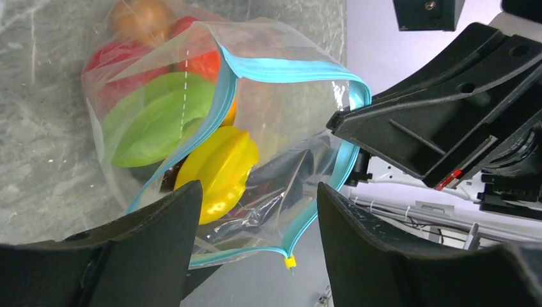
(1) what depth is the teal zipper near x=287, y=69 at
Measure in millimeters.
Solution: 134 millimeters
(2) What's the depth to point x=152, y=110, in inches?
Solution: 7.8 inches
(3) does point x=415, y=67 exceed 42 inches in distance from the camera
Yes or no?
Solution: no
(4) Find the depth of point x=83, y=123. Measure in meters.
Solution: 0.268 meters
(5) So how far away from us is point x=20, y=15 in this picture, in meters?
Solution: 0.223 meters
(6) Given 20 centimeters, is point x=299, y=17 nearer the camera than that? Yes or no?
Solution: no
